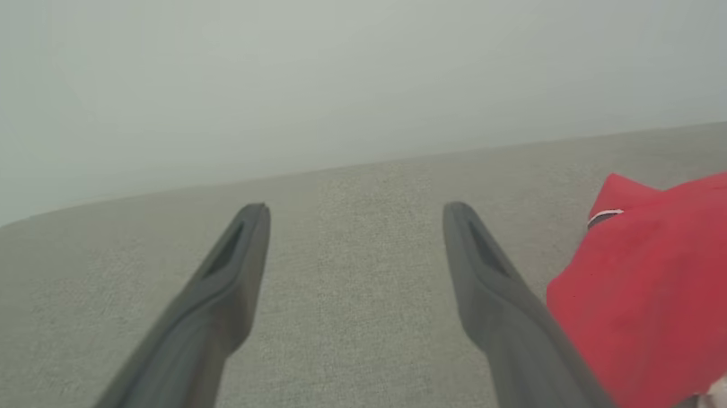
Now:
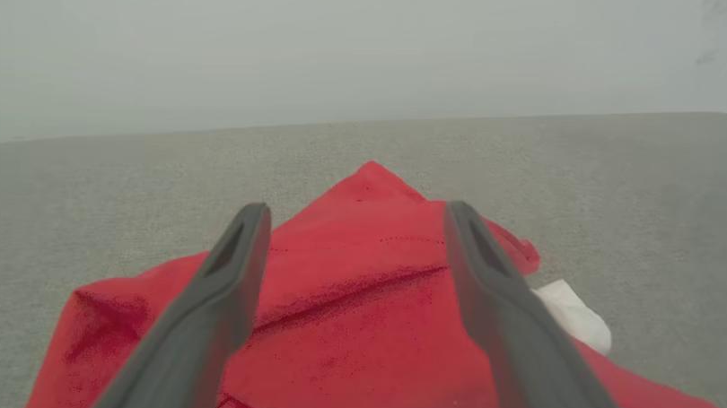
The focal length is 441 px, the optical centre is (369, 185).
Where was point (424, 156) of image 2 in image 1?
[500, 186]
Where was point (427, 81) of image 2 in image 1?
[487, 109]
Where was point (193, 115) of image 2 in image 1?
[264, 161]
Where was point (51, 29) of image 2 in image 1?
[135, 93]
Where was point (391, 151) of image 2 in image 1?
[465, 184]
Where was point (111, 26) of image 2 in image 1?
[188, 86]
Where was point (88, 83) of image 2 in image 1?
[169, 140]
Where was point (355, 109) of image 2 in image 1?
[417, 143]
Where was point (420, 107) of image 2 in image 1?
[482, 135]
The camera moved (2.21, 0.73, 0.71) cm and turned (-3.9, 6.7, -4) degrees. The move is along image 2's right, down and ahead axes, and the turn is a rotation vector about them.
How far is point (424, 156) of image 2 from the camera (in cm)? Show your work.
In image 1: (500, 186)
Lens distortion: small
Corrected for the turn = (500, 186) rotated by (3.9, -6.7, 4) degrees = (446, 163)
Shift in x = 446 - 424 = 22 px
Pixels from centre = 446 - 369 = 77 px
Depth = (focal length · move right - pixels from centre · move ahead) / shift = (441 · 2.21 - 77 · 0.71) / 22 = (974.61 - 54.67) / 22 = 919.94 / 22 = 41.8 cm
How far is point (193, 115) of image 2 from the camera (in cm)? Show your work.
In image 1: (264, 161)
Lens distortion: small
Corrected for the turn = (264, 161) rotated by (3.9, -6.7, 4) degrees = (210, 120)
Shift in x = 210 - 193 = 17 px
Pixels from centre = 210 - 369 = -159 px
Depth = (focal length · move right - pixels from centre · move ahead) / shift = (441 · 2.21 - (-159) · 0.71) / 17 = (974.61 - (-112.89)) / 17 = 1087.5 / 17 = 64.0 cm
